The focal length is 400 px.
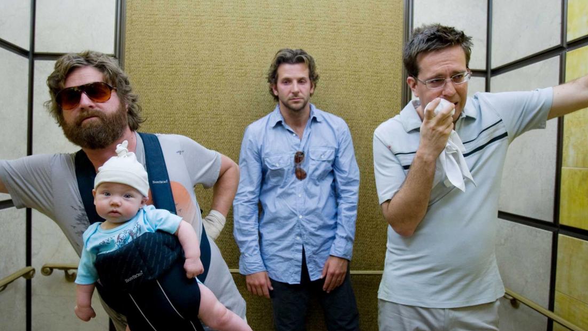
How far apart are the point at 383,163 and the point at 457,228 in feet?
1.22

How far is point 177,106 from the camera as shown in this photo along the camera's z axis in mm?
2521

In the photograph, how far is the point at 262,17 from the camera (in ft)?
8.37

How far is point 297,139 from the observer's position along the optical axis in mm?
2291

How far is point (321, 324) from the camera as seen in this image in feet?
8.55

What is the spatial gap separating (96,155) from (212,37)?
1.40 meters

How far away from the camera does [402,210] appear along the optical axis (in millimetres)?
1518

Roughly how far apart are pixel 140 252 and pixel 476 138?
1269 mm

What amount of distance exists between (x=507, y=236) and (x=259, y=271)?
1432mm

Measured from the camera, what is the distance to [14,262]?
230 cm

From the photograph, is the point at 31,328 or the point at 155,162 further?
the point at 31,328

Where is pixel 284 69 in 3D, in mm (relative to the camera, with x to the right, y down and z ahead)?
(-53, -544, 2275)

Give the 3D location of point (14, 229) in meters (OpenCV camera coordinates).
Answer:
(-1.64, 0.38, 2.30)

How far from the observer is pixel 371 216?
2613 mm

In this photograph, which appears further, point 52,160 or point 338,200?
point 338,200

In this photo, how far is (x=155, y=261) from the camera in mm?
1174

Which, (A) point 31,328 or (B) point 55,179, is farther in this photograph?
(A) point 31,328

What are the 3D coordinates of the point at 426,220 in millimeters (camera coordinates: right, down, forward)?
(510, 213, 1570)

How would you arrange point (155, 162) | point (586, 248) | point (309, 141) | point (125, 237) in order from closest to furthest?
point (125, 237), point (155, 162), point (586, 248), point (309, 141)

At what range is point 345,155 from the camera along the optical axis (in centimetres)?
233

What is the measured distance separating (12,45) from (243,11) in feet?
4.41

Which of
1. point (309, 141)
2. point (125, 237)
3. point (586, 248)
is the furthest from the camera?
point (309, 141)

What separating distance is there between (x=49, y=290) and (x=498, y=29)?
10.5 feet
